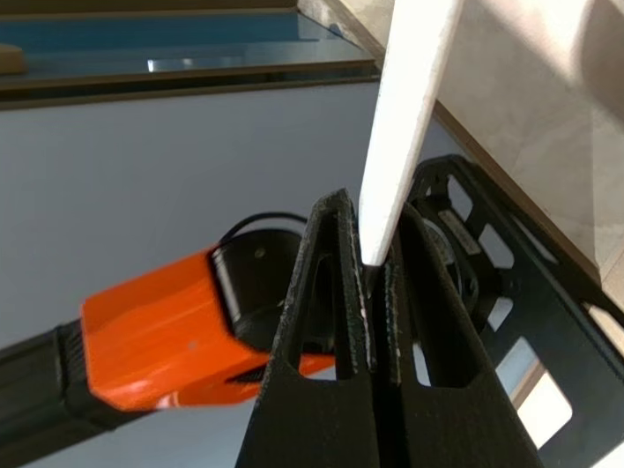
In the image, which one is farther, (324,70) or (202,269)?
(324,70)

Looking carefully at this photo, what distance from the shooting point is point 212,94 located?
1281 mm

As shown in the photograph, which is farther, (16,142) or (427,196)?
(16,142)

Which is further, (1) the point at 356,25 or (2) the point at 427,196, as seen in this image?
(1) the point at 356,25

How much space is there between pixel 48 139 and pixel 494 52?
0.941m

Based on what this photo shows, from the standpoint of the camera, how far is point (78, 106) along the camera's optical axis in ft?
3.823

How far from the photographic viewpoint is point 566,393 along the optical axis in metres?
0.296

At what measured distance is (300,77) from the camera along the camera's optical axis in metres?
1.421

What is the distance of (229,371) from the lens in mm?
317

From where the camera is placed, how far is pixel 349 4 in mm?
1728

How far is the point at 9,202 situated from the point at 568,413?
95.1cm

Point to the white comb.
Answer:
(417, 68)

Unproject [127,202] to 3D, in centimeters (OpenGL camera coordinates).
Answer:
(-33.4, 5.8, -102.0)

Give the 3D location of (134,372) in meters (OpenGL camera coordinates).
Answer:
(-0.099, -0.076, -0.315)

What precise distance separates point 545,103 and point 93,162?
0.882 m

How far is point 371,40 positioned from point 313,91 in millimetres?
369

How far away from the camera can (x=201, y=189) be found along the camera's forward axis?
3.540 feet

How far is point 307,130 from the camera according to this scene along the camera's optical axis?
4.129 feet
